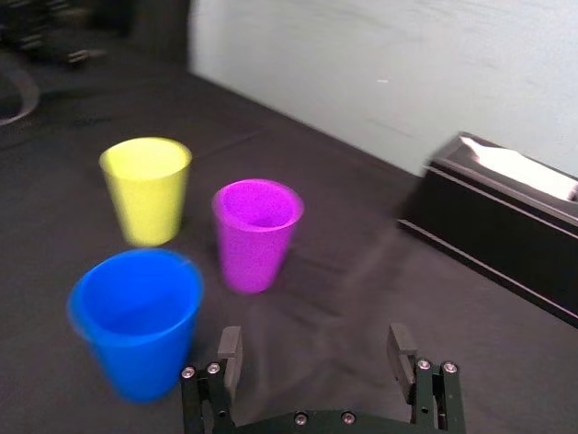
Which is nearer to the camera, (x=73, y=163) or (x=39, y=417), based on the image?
(x=39, y=417)

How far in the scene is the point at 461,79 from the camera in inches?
27.26

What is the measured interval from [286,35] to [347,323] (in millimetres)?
787

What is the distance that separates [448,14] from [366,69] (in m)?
0.189

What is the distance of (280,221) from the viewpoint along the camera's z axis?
0.309 metres

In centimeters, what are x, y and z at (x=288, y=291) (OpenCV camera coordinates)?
(-0.1, 6.7, 32.1)

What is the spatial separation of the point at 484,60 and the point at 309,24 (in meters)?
0.392

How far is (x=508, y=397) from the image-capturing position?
27.6 cm

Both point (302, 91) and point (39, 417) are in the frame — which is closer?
point (39, 417)

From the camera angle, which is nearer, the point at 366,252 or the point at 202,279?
the point at 202,279

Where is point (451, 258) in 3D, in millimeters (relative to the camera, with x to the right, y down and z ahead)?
(182, 47, 401)

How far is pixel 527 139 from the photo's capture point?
66.6 centimetres

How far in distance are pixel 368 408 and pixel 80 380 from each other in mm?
193

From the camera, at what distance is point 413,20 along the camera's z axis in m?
0.703

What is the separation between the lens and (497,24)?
2.056 feet

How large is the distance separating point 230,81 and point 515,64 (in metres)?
0.717

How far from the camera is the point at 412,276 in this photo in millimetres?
368

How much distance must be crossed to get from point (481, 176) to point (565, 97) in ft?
1.348

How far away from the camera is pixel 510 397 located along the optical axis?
0.276m

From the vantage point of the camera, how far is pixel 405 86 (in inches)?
29.96

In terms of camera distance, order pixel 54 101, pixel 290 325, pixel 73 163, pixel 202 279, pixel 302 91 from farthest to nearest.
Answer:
pixel 302 91, pixel 54 101, pixel 73 163, pixel 202 279, pixel 290 325

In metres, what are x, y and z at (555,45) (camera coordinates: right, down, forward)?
(0.440, -0.283, 0.592)

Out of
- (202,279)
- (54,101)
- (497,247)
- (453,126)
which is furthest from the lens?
(453,126)
